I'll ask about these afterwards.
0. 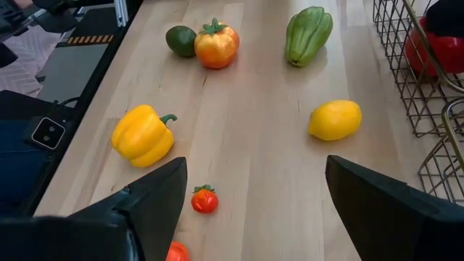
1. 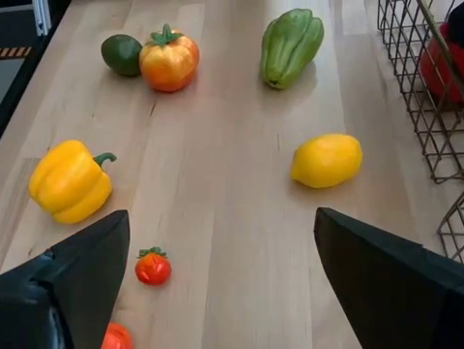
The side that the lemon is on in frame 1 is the right.
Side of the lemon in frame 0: right.
